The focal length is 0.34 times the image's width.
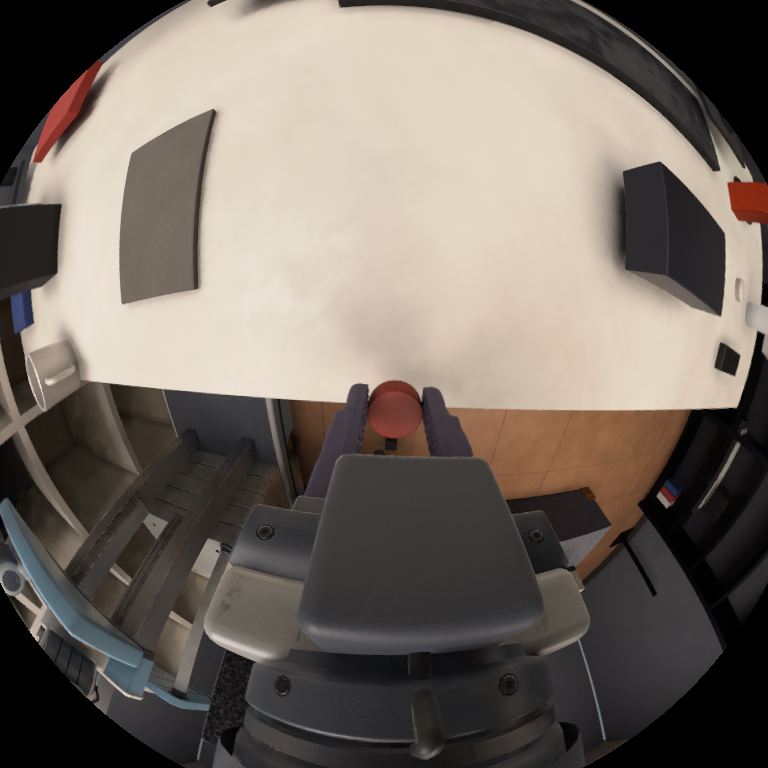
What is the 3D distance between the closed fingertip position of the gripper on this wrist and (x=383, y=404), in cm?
1.8

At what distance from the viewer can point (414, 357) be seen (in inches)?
8.15

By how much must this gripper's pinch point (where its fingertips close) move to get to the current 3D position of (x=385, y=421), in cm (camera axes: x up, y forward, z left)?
(-1.4, -1.1, 0.6)

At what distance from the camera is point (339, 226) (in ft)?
0.550

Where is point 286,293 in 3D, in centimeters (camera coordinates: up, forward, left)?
(7.2, 18.8, 7.7)

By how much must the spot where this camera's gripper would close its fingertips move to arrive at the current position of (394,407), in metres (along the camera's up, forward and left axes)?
(-0.005, -0.015, 0.001)

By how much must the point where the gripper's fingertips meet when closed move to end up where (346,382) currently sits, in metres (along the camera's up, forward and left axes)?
(0.010, 0.049, 0.039)

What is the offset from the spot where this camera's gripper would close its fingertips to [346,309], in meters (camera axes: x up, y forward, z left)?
(0.066, 0.025, 0.036)

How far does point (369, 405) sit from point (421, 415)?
32 millimetres

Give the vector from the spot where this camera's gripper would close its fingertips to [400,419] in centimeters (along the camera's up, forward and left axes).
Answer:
(-1.3, -1.2, -0.3)

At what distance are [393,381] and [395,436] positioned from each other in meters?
0.035

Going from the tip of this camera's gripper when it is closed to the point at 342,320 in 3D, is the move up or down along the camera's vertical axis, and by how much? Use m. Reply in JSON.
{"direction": "up", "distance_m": 0.058}

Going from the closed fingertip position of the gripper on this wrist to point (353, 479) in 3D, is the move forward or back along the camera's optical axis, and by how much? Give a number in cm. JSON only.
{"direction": "back", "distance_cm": 12.6}

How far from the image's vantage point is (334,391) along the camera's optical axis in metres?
0.220

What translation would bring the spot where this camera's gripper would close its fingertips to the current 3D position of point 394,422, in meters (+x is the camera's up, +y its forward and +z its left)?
(-0.015, -0.011, 0.001)

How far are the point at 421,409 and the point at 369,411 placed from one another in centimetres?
3.1

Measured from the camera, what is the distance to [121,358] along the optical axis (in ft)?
0.690

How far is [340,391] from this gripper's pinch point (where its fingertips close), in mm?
68

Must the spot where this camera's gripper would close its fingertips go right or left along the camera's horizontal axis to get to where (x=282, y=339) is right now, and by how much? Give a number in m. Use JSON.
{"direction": "left", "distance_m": 0.091}

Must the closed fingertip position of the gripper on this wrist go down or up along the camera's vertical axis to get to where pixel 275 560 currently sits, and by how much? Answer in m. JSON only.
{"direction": "down", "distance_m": 0.030}
